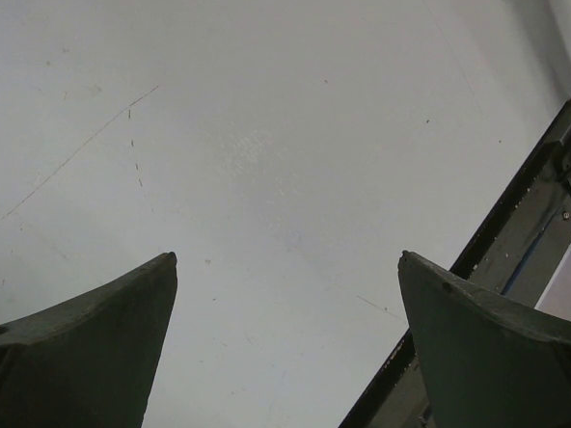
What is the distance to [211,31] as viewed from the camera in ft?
0.907

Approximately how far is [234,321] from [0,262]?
0.153 metres

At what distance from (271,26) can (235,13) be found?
30 mm

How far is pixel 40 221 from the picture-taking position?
22.9cm

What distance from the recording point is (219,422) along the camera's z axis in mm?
280

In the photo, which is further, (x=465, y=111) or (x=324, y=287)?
(x=465, y=111)

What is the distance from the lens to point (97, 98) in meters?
0.243

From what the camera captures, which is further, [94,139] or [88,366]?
[94,139]

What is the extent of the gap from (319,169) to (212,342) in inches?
6.39

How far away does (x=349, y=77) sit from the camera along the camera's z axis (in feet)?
1.094

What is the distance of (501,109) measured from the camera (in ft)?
1.428

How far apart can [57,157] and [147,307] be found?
0.163 meters

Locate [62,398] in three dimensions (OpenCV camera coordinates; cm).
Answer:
(-4.5, 3.7, 7.6)

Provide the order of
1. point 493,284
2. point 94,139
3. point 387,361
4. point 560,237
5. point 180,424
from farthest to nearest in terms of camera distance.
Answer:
point 560,237
point 493,284
point 387,361
point 180,424
point 94,139

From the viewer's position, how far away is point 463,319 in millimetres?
92

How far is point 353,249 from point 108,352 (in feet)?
0.868

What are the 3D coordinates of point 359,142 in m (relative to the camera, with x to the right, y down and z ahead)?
(0.067, -0.065, 0.339)

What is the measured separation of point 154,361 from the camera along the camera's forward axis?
12.5 cm

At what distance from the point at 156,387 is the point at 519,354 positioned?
0.250 meters

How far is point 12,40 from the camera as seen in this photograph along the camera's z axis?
222 millimetres

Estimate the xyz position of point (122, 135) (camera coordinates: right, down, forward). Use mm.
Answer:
(-108, -52, 249)

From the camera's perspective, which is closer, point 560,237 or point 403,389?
point 403,389

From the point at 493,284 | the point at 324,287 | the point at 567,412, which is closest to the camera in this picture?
the point at 567,412
